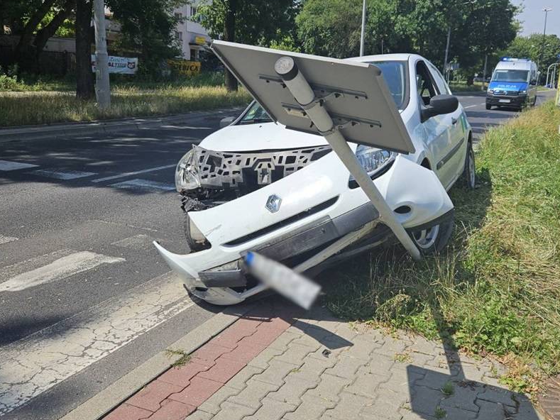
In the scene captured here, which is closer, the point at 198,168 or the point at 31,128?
the point at 198,168

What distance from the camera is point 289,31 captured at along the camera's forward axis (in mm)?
30503

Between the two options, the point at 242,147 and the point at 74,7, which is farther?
the point at 74,7

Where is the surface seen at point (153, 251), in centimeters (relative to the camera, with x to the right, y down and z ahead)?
(-119, 39, 556)

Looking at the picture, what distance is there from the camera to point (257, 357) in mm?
3470

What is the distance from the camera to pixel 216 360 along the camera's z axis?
344cm

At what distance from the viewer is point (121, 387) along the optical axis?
3168 millimetres

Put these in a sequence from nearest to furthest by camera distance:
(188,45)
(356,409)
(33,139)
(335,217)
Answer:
(356,409)
(335,217)
(33,139)
(188,45)

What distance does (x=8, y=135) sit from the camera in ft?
40.5

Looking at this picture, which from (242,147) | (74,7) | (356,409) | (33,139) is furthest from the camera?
(74,7)

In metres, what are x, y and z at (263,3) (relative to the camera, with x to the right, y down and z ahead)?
(-0.69, -8.90, 24.62)

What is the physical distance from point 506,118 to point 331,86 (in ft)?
73.7

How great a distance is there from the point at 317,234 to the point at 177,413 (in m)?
1.32

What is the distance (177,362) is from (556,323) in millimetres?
2354

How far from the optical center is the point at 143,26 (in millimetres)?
22512

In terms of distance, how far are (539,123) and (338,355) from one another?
44.2 feet

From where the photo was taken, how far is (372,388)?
310cm

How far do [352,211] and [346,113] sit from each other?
1.02 meters

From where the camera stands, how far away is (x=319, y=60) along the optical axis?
2557 mm

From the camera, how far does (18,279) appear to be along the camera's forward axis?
4.79 metres

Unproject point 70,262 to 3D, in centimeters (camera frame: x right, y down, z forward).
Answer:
(-182, 46, 519)

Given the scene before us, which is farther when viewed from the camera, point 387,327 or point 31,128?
point 31,128

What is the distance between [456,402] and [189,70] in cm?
4332
